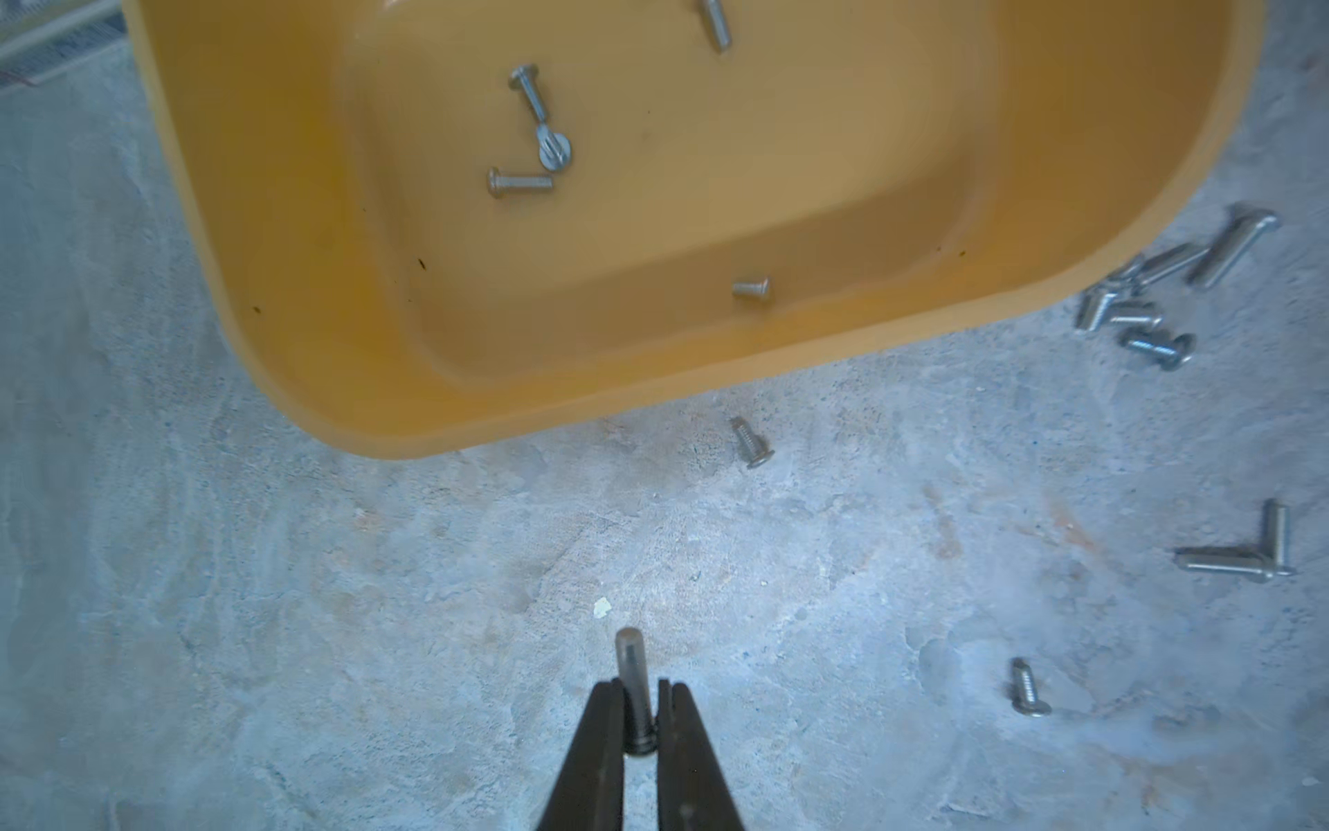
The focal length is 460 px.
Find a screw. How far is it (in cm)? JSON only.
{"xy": [754, 448], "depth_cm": 17.5}
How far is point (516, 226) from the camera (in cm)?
17.1
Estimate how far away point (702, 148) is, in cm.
15.9
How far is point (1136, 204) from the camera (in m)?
0.095
